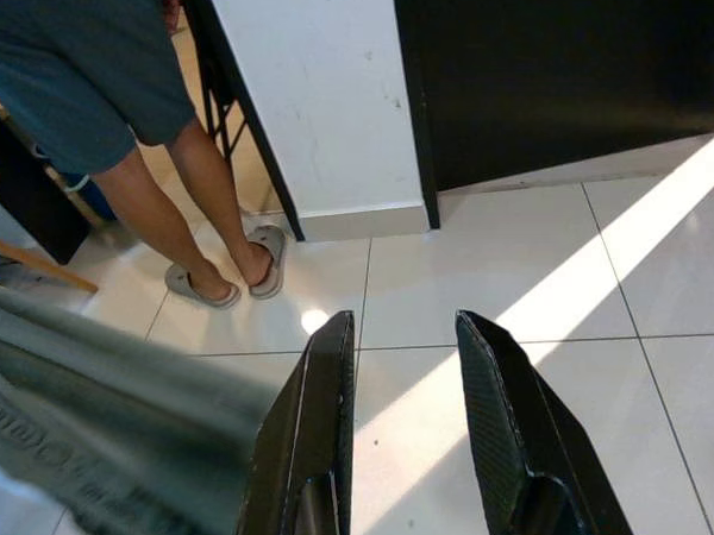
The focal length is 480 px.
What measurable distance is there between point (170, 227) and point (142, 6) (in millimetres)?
415

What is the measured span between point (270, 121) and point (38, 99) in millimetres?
418

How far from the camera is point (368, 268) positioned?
1192 mm

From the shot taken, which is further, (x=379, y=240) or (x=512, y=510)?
(x=379, y=240)

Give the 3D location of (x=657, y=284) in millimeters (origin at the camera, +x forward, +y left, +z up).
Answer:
(989, -620, -35)

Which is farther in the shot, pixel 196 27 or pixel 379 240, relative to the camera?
pixel 379 240

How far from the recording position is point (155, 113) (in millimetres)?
913

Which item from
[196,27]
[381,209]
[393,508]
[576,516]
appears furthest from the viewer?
[381,209]

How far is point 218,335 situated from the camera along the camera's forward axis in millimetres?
1156

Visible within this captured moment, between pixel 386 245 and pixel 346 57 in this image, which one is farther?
pixel 386 245

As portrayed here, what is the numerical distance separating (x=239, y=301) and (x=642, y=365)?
0.889 metres

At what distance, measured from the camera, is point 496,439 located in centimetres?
7.8

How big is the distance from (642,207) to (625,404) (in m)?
0.528

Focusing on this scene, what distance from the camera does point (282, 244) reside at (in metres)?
1.301

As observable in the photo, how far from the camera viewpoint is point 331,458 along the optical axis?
0.072 meters

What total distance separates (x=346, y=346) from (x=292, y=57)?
0.934 m

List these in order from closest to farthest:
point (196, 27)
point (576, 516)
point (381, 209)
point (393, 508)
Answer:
point (576, 516) → point (393, 508) → point (196, 27) → point (381, 209)

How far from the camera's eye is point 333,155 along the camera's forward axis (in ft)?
3.576

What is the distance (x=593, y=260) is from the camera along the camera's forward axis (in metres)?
1.064

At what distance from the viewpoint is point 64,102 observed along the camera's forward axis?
31.36 inches

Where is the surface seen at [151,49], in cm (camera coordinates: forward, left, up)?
(84.6, 36.0, 38.3)

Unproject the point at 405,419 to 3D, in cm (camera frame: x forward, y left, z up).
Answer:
(91.1, -9.0, -28.4)

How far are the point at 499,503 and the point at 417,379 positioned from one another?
0.910m
